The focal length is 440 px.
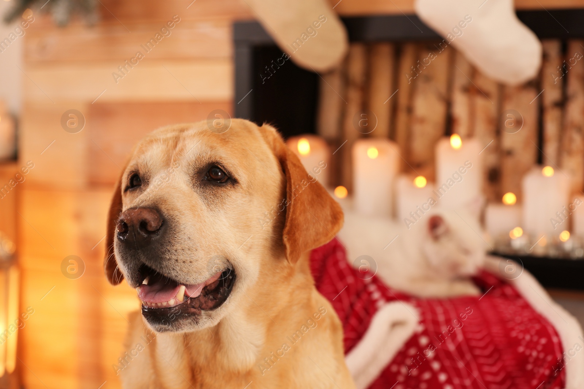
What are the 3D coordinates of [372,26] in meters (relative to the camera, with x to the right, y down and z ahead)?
(0.35, -0.74, 1.91)

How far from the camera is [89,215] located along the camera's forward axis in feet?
7.25

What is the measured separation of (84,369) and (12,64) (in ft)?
6.09

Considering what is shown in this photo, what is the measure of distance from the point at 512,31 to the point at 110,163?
6.14 ft

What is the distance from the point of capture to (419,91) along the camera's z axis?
8.18 ft

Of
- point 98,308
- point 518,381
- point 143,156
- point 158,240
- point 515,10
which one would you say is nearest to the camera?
point 158,240

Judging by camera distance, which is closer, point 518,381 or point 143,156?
point 143,156

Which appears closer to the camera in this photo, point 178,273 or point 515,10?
point 178,273

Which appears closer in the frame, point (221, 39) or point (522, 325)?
point (522, 325)

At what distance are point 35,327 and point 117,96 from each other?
1284mm

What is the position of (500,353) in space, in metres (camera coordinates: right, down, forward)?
(0.72, 0.55, 1.51)

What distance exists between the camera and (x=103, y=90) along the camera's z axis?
2178mm

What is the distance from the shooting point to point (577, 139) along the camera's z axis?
2.26 meters

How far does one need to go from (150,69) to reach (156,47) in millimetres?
106

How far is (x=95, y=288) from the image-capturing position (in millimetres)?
2176

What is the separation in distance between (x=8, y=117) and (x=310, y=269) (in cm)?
220

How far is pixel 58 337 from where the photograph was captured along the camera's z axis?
2.25m

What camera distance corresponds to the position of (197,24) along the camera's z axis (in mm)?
2031

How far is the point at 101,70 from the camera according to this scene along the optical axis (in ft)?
7.15

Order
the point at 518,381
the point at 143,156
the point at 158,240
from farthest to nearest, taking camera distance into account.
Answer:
1. the point at 518,381
2. the point at 143,156
3. the point at 158,240

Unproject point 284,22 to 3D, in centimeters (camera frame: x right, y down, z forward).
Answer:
(-3, -66, 167)

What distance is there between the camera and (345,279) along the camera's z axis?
1708 millimetres

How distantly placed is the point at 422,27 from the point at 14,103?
7.83ft
